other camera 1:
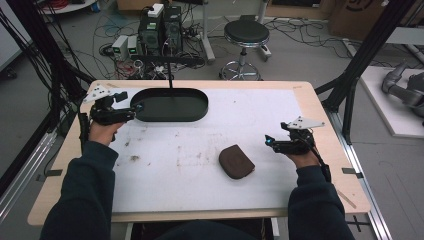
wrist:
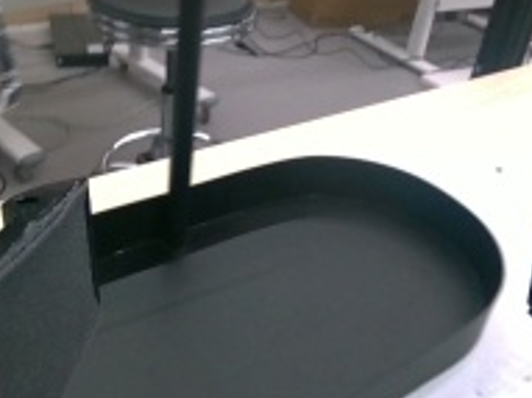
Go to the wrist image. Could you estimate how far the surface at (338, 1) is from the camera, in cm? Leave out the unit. 262
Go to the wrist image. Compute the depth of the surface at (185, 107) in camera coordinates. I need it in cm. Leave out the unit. 29
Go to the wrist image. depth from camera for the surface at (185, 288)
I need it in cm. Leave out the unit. 32
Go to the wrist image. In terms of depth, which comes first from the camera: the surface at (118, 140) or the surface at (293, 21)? surface at (118, 140)
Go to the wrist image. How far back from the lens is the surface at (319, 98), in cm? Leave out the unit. 202
